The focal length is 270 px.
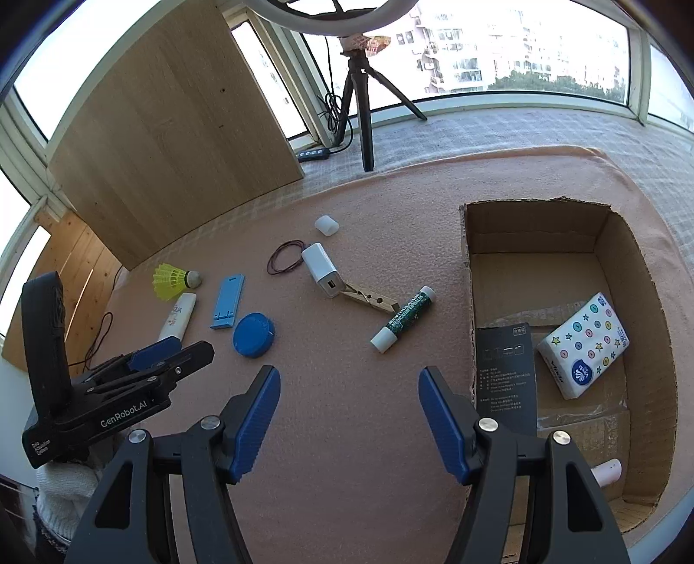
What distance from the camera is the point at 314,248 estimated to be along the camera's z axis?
27.1 cm

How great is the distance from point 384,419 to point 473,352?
9.8cm

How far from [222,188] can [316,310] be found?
0.33 m

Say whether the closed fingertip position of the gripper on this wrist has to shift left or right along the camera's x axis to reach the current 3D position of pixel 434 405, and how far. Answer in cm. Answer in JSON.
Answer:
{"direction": "right", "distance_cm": 3.2}

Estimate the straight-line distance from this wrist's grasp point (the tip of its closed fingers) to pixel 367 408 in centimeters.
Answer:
9.7

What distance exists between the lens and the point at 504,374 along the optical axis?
0.17 metres

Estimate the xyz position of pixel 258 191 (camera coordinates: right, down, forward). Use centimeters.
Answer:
(-16.0, -19.6, 43.3)

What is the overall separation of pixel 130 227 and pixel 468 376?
0.69 meters

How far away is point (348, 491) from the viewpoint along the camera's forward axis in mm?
178

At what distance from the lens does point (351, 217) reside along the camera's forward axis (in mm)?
325

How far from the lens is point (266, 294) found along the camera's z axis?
310mm

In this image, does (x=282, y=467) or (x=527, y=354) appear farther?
(x=282, y=467)

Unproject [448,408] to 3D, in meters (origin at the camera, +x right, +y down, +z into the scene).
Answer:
(0.035, 0.037, 0.082)

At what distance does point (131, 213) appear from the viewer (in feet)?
1.39

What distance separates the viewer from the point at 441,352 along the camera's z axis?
212mm

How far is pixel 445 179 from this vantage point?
307 millimetres

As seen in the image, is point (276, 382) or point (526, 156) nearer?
point (276, 382)

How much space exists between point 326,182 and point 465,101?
1.131 feet

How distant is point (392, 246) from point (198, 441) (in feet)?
0.85

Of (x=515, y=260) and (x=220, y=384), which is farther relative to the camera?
(x=220, y=384)

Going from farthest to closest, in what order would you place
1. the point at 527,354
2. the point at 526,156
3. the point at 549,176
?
the point at 526,156 > the point at 549,176 > the point at 527,354

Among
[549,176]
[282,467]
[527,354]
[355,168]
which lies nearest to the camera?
[527,354]

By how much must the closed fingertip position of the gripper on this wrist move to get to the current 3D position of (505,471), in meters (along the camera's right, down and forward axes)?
(0.041, 0.009, -0.077)

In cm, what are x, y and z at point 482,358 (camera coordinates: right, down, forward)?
(10.3, 4.3, 18.4)

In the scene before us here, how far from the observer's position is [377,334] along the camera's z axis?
0.23 meters

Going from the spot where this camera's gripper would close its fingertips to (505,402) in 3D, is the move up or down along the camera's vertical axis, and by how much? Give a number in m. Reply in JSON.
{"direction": "down", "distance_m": 0.035}

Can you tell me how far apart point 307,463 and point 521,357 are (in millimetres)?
195
